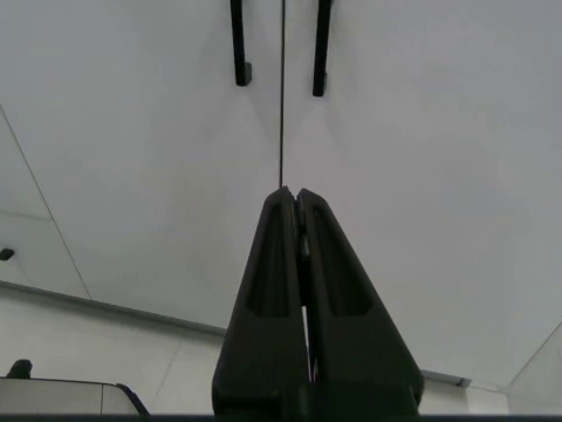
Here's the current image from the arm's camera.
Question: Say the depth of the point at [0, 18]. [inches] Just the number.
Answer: 16.9

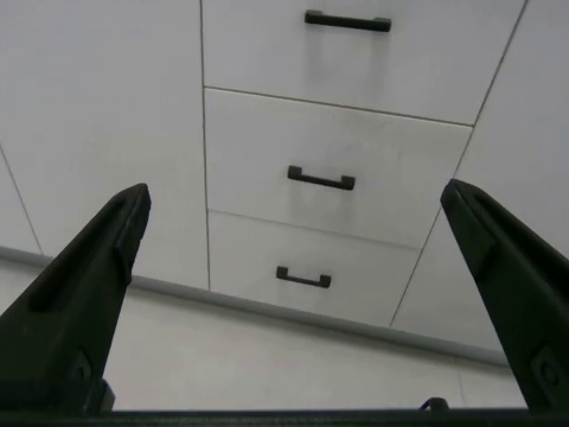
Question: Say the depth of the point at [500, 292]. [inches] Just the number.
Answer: 4.1

